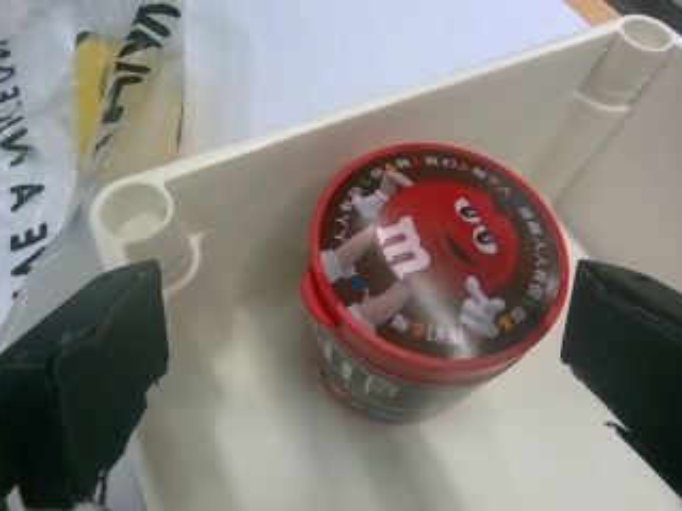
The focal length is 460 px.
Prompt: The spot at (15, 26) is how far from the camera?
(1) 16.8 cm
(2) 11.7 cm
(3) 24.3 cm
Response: (3) 24.3 cm

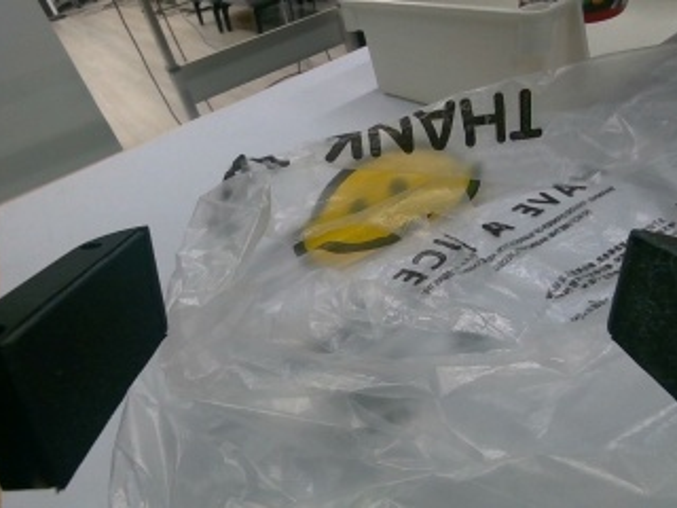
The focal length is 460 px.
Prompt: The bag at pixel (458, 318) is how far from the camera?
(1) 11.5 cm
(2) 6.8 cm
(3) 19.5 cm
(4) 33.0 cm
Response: (3) 19.5 cm

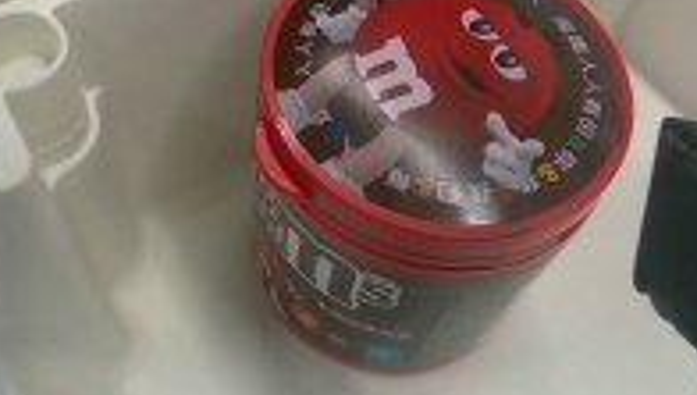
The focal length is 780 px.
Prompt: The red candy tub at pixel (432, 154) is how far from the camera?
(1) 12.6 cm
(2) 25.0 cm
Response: (1) 12.6 cm

